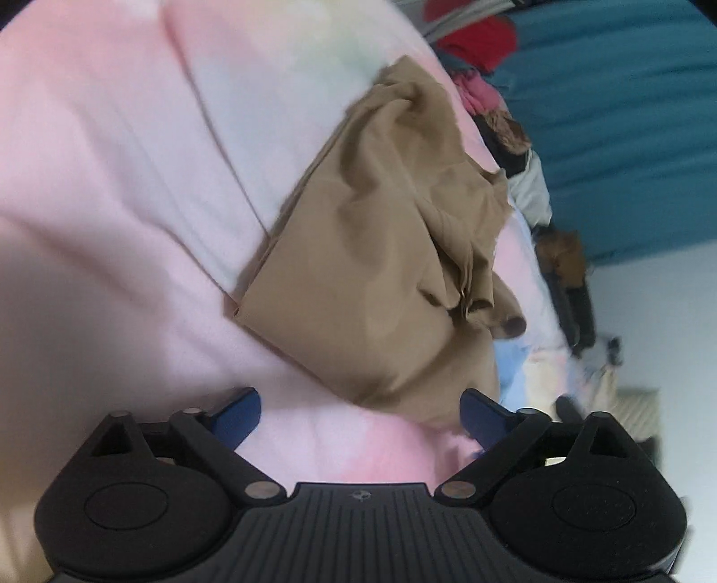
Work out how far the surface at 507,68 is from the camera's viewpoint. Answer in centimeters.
Roughly 107.4 centimeters.
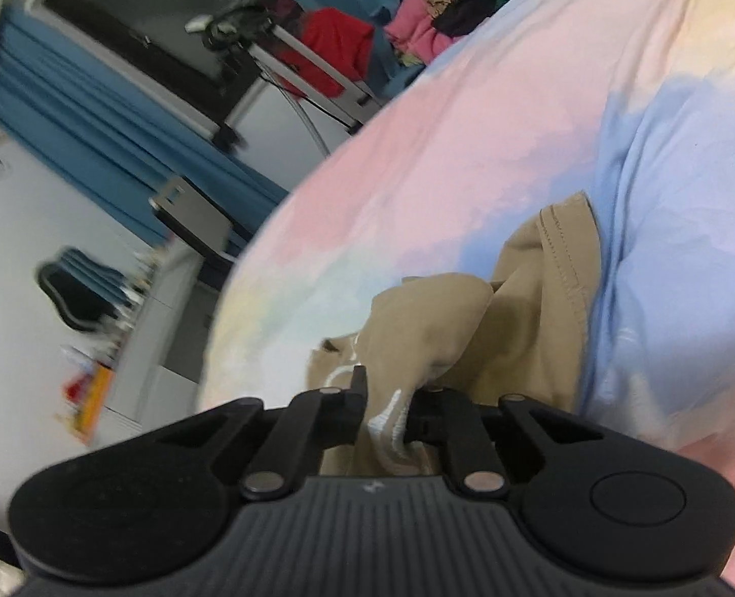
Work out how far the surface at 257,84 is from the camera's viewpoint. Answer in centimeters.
Roughly 140.7 centimeters.
